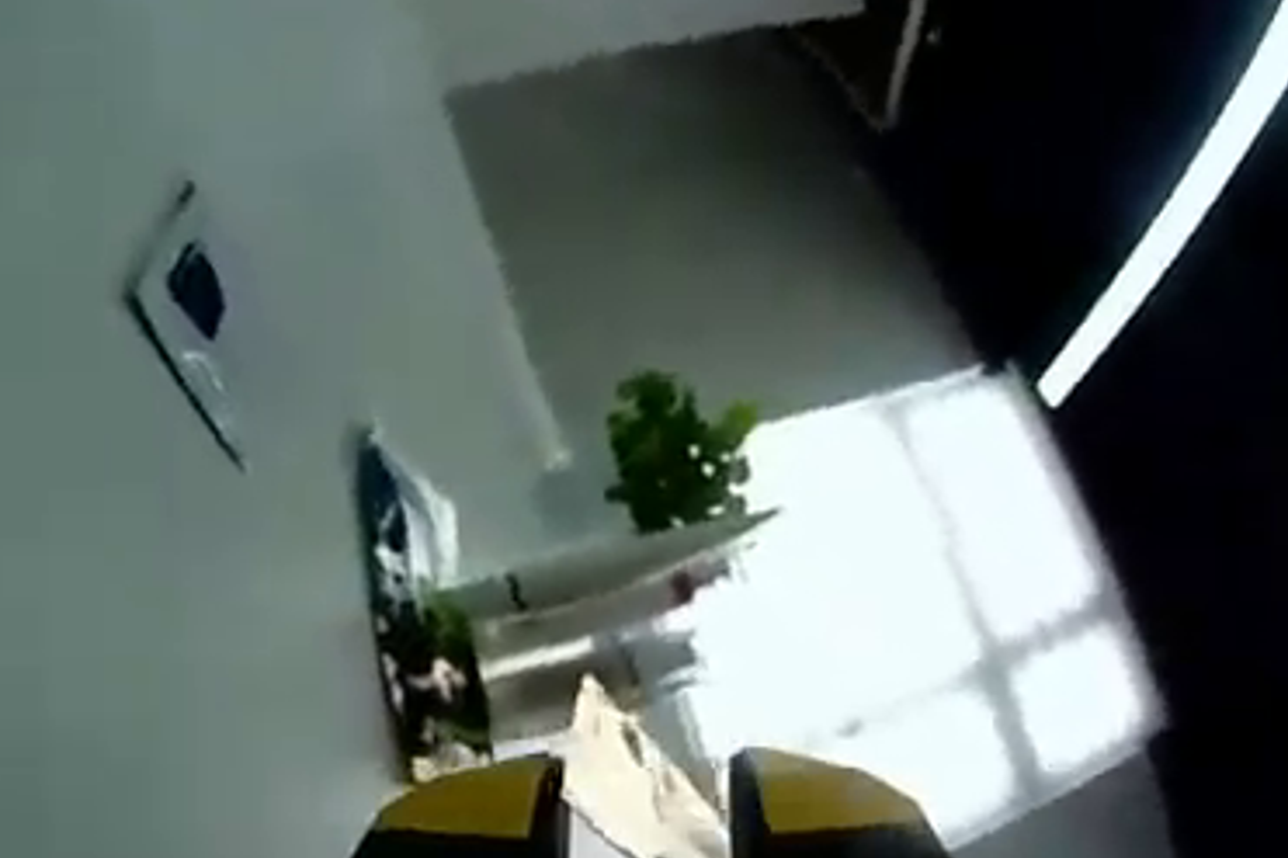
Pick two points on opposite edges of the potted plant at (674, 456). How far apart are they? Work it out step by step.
Physical size ≈ 23.2 cm
Endpoints: (611, 446), (748, 468)
Size in the image = √((748 - 611)² + (468 - 446)²) = 139 px
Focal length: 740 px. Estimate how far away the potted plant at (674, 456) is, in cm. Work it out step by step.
Distance = focal length × physical size / size in the image = 740 × 23.2 / 139 = 123.5 cm
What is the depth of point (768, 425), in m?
2.694
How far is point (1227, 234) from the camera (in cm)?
176.0
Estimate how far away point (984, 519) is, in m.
2.560
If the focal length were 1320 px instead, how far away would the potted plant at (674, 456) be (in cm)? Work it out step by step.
Distance = focal length × physical size / size in the image = 1320 × 23.2 / 139 = 220.3 cm
